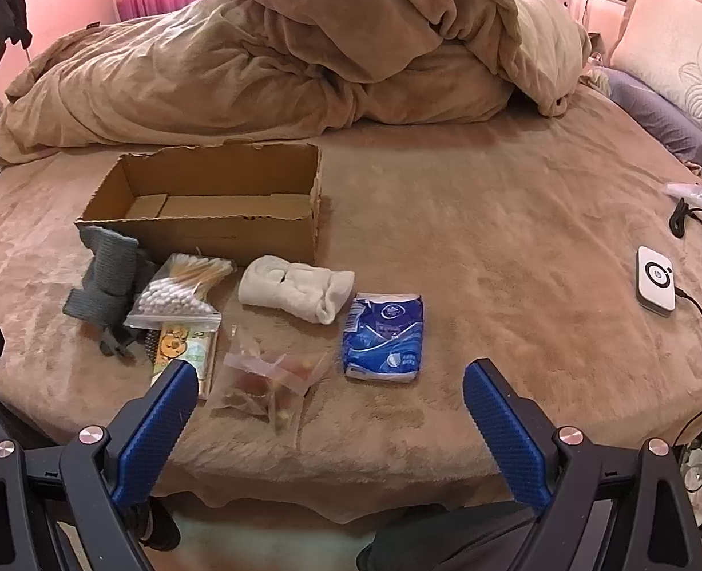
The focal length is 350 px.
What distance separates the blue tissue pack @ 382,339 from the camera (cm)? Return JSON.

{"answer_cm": 26.7}

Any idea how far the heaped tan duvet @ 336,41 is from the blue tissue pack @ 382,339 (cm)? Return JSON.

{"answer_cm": 38.5}

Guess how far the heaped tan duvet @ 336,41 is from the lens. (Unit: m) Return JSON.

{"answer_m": 0.387}

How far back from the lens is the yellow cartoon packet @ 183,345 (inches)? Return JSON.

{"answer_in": 10.3}

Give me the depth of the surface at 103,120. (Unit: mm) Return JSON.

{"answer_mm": 478}

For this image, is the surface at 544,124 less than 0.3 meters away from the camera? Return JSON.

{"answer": false}

